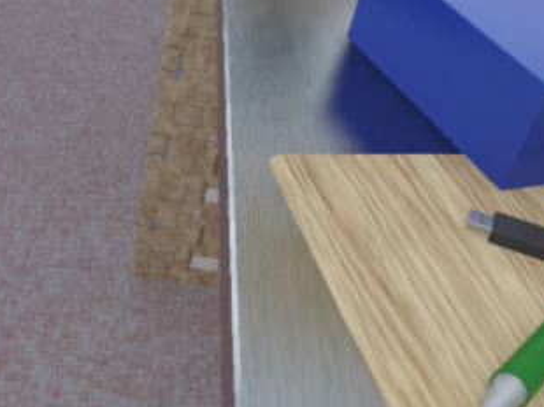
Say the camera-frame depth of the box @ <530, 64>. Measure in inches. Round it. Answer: 17 inches
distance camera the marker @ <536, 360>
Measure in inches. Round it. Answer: 13 inches
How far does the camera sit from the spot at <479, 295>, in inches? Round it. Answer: 15 inches
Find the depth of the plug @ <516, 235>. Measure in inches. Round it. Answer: 16 inches
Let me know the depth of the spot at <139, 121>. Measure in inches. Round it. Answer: 86 inches
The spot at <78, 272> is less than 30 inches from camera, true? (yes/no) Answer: no
